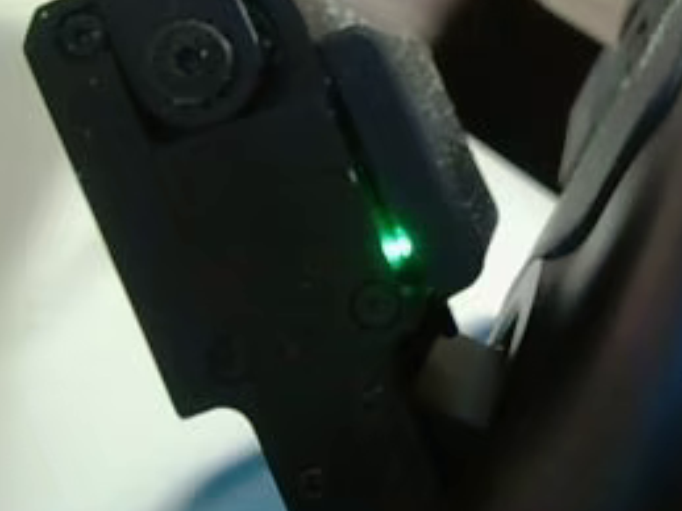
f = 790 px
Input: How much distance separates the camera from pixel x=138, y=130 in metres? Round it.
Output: ~0.08 meters
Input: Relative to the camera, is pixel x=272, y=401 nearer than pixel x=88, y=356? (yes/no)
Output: yes
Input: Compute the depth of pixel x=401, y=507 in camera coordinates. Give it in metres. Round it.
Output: ~0.08 meters
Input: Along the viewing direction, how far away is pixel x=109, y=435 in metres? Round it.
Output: ~0.30 meters
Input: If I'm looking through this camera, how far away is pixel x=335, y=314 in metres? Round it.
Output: ~0.07 meters
